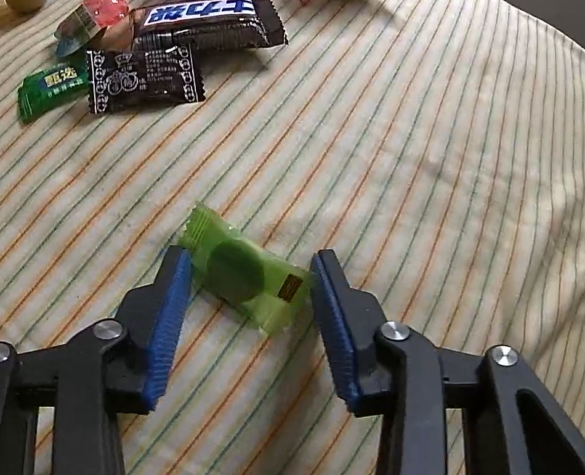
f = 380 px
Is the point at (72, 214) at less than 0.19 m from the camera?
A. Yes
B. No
A.
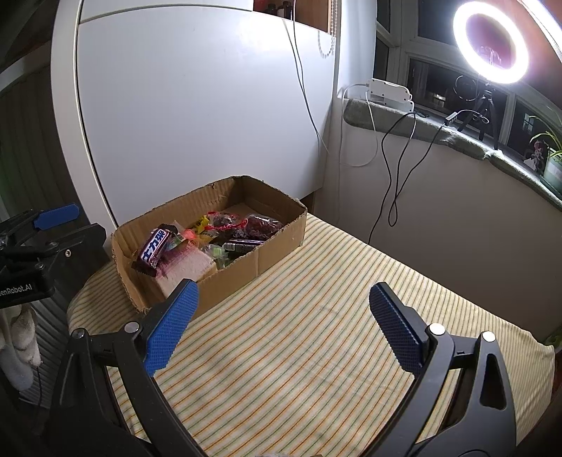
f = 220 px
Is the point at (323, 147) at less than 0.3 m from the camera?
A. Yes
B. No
B.
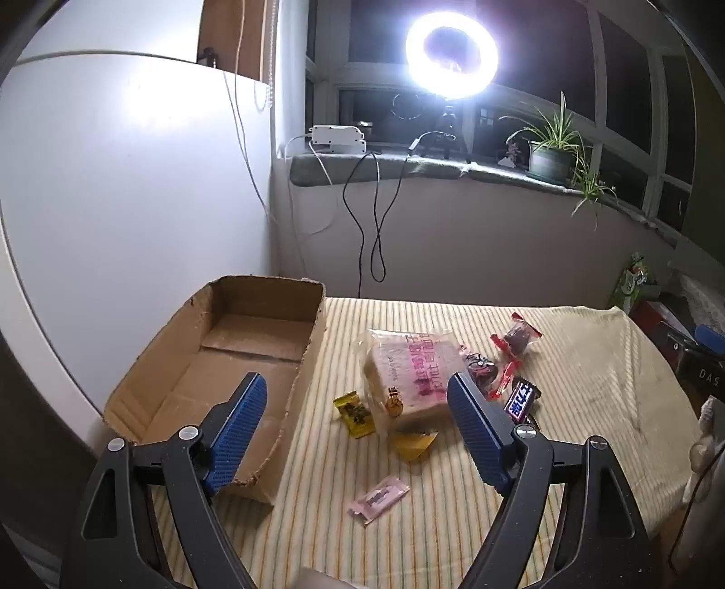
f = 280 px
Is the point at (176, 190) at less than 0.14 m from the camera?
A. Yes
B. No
B.
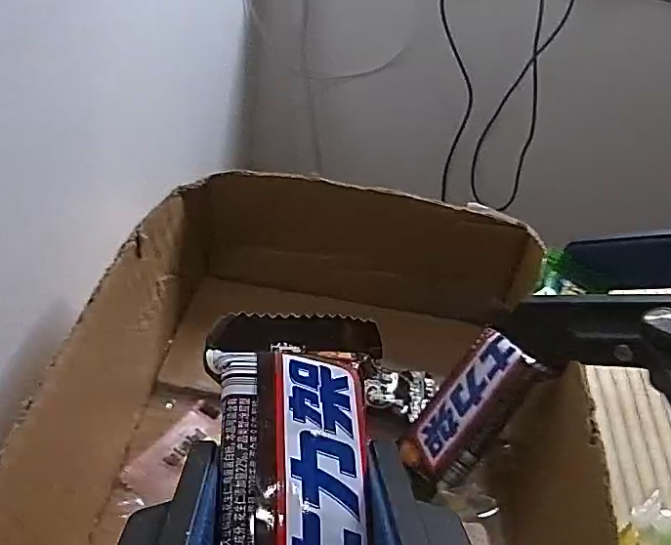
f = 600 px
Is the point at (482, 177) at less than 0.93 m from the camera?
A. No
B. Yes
B.
